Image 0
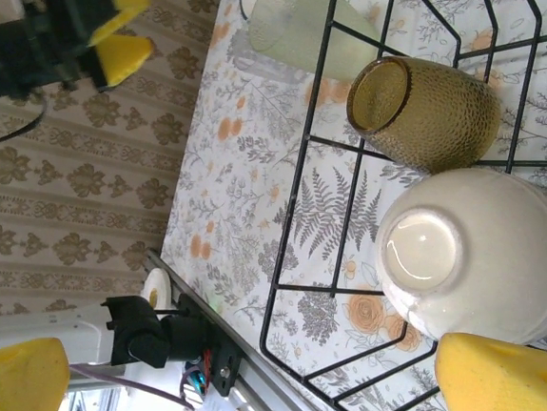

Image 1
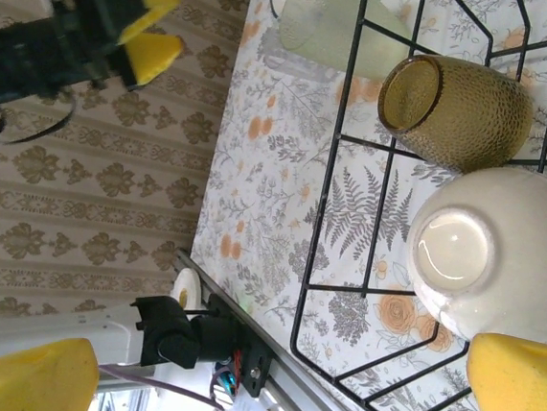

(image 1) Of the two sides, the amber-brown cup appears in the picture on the right.
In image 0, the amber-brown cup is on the right.
